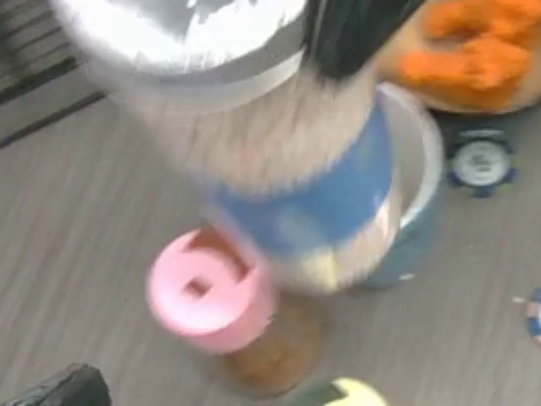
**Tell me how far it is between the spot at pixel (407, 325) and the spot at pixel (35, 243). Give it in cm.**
approx. 22.2cm

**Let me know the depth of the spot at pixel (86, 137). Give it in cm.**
approx. 55.4cm

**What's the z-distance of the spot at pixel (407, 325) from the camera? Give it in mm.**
approx. 461mm

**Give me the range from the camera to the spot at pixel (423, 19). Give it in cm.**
approx. 49.9cm

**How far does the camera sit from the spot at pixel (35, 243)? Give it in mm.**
approx. 533mm

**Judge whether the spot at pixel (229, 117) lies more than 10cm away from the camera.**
yep

